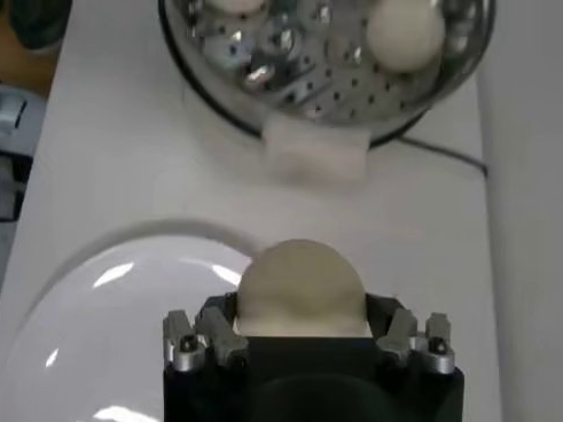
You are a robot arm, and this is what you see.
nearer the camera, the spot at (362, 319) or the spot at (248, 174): the spot at (362, 319)
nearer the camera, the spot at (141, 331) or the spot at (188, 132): the spot at (141, 331)
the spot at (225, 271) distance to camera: 431 mm
